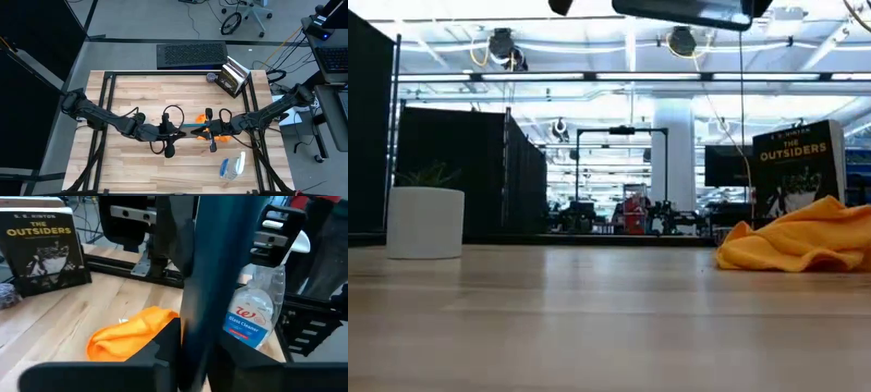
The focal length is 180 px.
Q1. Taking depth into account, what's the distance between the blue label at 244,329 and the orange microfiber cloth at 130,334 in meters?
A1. 0.231 meters.

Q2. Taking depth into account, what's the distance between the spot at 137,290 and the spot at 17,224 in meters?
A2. 0.298 meters.

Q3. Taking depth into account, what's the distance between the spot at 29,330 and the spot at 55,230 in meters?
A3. 0.225 meters.

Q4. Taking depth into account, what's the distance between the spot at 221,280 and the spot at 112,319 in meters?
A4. 0.415 meters.

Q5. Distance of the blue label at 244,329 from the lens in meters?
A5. 0.362 meters.

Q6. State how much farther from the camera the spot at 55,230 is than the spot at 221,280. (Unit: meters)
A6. 0.330 meters.

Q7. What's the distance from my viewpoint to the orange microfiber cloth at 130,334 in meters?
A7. 0.350 meters.

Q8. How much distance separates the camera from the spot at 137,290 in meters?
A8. 0.528 meters.

